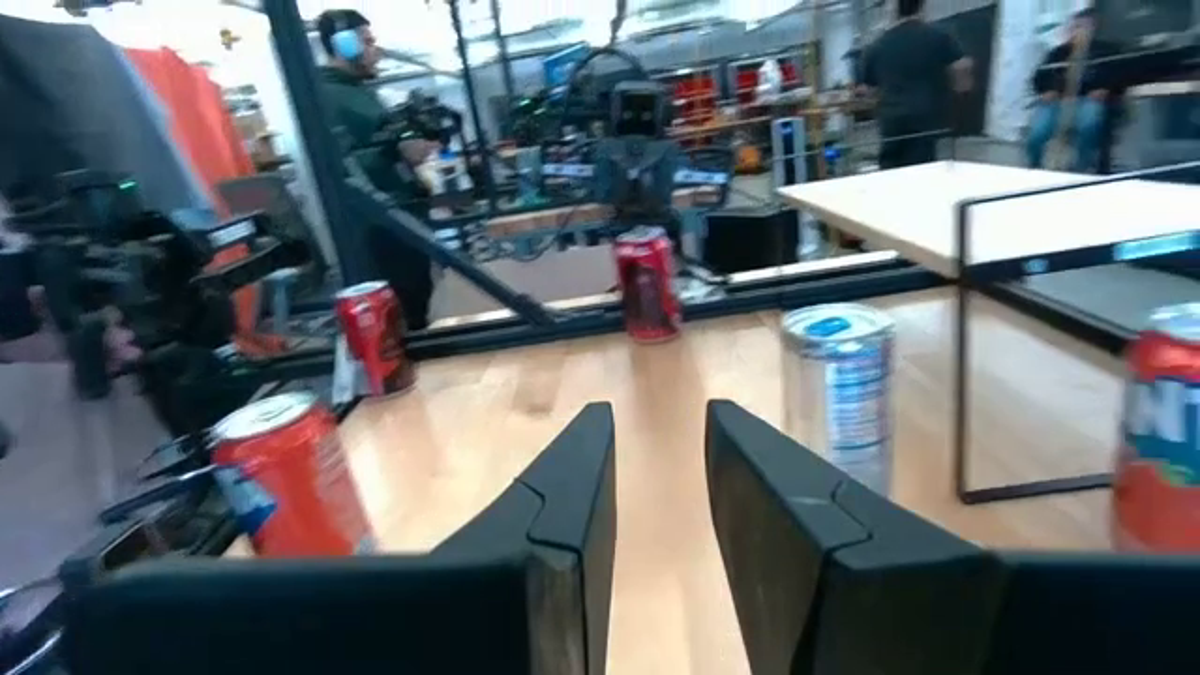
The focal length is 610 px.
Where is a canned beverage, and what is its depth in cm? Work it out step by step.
Pixel: (368, 306)
Edges: (360, 285), (396, 392)
Apparent size = √((396 - 360)² + (392 - 285)²) = 113 px
Actual size ≈ 12.5 cm
Distance = focal length · actual size / apparent size = 610 · 12.5 / 113 = 67.5 cm
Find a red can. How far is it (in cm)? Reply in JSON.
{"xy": [285, 479], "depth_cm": 33.0}
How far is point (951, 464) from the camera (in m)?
0.40
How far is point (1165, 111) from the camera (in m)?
3.31
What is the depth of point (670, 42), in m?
4.03
